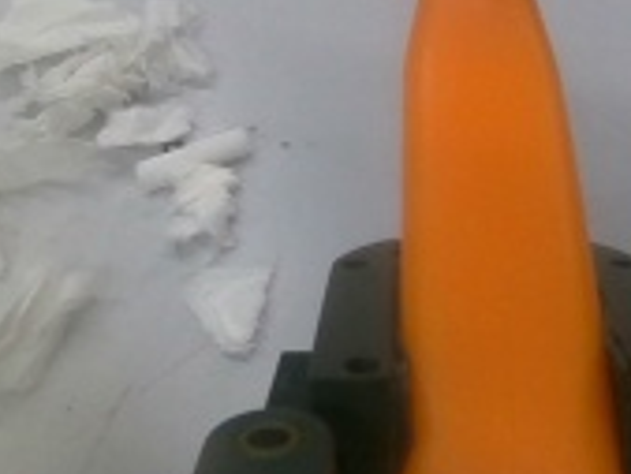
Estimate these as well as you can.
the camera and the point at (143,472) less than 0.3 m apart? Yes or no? yes
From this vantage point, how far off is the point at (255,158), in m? ~0.198 m
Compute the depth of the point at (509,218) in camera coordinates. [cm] ~7.5 cm
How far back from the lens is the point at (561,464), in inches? ~2.7 in
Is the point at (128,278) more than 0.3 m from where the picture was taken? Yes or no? no
